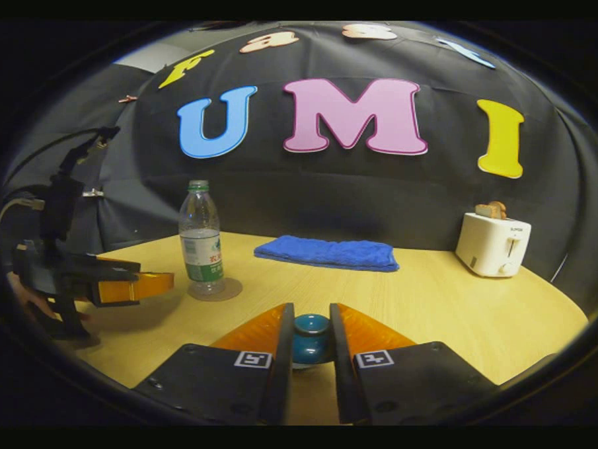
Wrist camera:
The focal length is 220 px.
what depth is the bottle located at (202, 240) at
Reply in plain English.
Around 29.6 centimetres.
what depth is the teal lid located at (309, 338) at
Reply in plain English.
Around 11.2 centimetres.
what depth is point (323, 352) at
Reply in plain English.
Around 10.3 centimetres.
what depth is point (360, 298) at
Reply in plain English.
Around 32.1 centimetres.
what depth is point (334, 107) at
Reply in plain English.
Around 50.7 centimetres.
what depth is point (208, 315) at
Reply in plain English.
Around 25.9 centimetres.
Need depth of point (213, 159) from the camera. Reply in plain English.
Maybe 65.8 centimetres.
